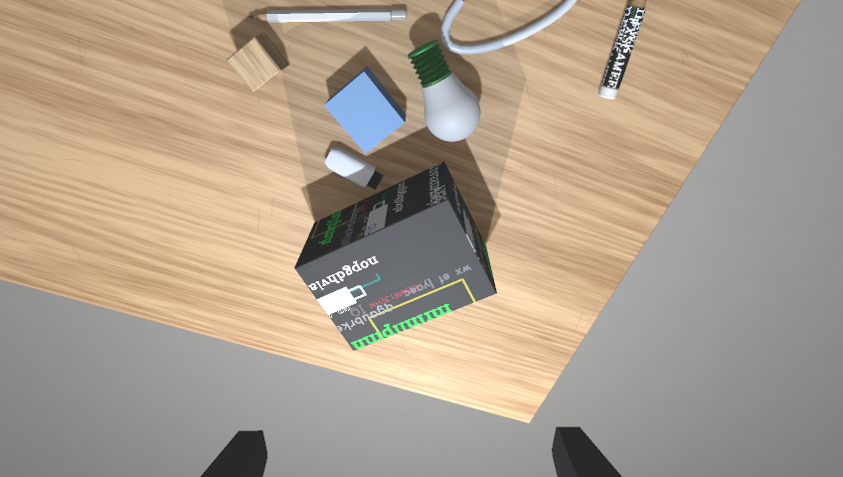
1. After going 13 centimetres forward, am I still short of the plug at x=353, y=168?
Yes.
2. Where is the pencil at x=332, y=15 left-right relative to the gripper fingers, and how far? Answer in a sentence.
It comes to 5.7 centimetres left.
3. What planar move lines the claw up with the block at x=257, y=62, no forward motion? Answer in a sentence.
Shift 11.1 centimetres left and 5.2 centimetres up.
